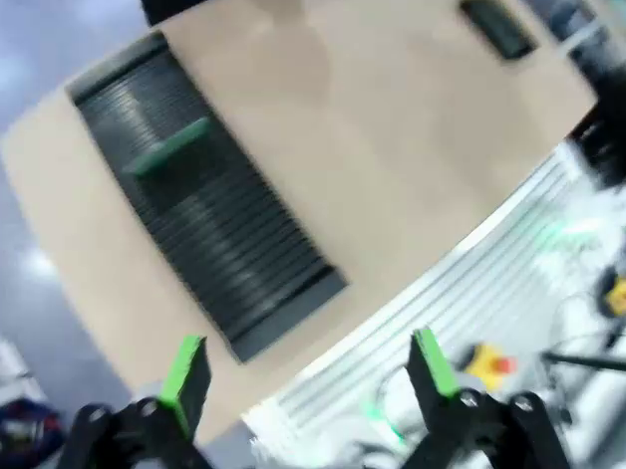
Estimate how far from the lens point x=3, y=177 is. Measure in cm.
119.8
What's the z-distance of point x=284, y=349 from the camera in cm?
48.1
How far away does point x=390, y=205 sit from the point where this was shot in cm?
53.8
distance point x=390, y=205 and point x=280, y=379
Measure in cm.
30.1
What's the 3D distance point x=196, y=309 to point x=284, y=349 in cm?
13.2
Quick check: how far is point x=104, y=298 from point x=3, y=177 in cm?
138.7
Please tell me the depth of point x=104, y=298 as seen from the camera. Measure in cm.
44.8
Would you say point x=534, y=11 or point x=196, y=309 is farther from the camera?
point x=534, y=11
